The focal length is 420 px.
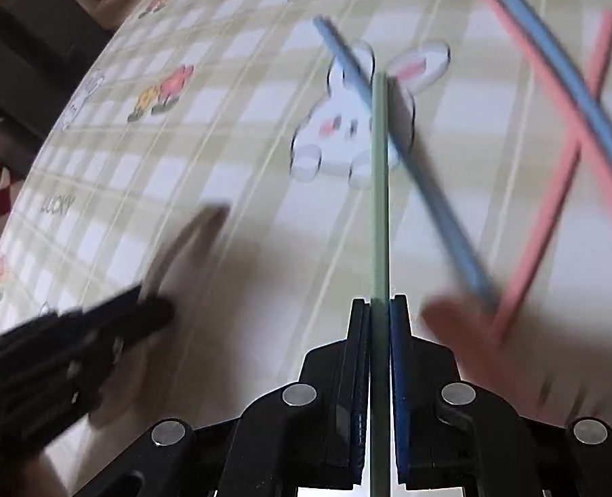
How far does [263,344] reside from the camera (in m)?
0.19

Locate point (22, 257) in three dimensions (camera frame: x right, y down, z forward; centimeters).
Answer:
(-32.1, 1.7, 39.3)

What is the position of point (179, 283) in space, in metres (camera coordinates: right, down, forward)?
(-0.072, 0.020, 0.231)

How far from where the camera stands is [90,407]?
15.2cm

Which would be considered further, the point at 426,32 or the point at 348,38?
the point at 348,38

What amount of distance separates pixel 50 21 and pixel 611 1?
86.3 cm

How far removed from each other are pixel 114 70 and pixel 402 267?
46.4 cm

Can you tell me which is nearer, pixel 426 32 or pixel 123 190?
pixel 426 32

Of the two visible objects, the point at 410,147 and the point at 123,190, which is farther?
the point at 123,190

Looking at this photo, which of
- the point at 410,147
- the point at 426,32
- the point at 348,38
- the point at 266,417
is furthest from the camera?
the point at 348,38

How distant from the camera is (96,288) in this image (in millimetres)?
279

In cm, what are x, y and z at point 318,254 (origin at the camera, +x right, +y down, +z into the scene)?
(0.6, 0.3, 18.9)

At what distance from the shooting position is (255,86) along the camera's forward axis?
26.9cm

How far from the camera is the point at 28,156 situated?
68.6 centimetres

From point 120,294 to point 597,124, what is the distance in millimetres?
247

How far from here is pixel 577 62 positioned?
153 millimetres

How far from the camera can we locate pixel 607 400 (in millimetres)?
106

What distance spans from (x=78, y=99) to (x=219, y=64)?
31.0 cm

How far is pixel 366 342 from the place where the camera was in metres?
0.10

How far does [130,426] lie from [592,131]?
0.27m

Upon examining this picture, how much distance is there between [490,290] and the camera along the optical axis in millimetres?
143

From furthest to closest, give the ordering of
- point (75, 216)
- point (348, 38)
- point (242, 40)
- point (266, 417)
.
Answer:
point (75, 216) → point (242, 40) → point (348, 38) → point (266, 417)
